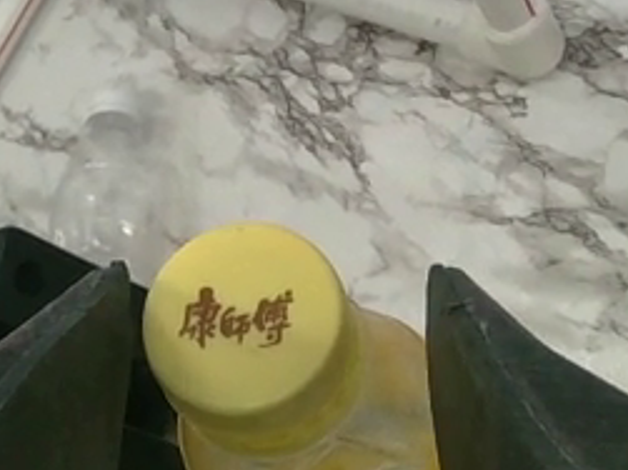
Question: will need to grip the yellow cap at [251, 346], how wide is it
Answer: ~2.8 centimetres

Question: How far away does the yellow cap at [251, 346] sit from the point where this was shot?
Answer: ~13.4 centimetres

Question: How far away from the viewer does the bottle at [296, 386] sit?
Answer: ~13.1 centimetres

